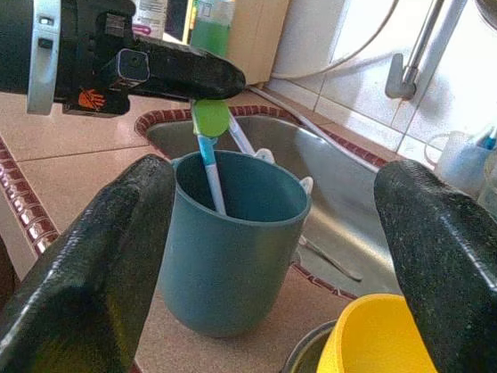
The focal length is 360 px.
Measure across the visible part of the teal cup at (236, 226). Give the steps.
True size ≈ 11.3 cm
Endpoints: (223, 337), (245, 154)
Apparent size = sqrt((245 - 223)^2 + (337 - 154)^2) = 184 px
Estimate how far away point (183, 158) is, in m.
0.217
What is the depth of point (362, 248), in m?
0.597
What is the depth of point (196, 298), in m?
0.201
